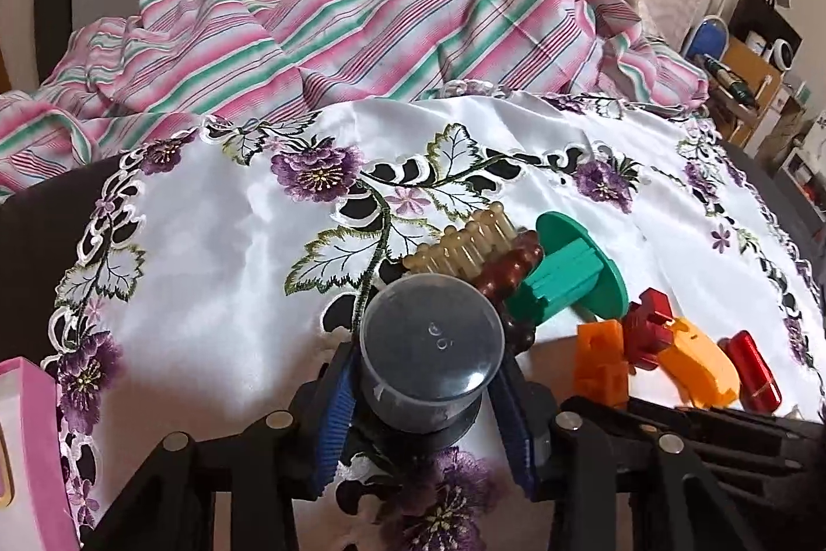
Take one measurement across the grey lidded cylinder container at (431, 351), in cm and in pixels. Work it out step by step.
True span ≈ 4.2 cm
Opposite edges: (360, 321), (487, 385)
Apparent span = √((487 − 360)² + (385 − 321)²) = 142 px
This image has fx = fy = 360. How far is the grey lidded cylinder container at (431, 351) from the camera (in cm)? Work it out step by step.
Depth = focal length × true span ÷ apparent span = 360 × 4.2 ÷ 142 = 10.6 cm
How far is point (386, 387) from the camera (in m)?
0.096
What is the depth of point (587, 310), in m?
0.195
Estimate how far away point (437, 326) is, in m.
0.106
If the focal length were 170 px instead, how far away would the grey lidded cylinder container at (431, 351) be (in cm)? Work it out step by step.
Depth = focal length × true span ÷ apparent span = 170 × 4.2 ÷ 142 = 5.0 cm
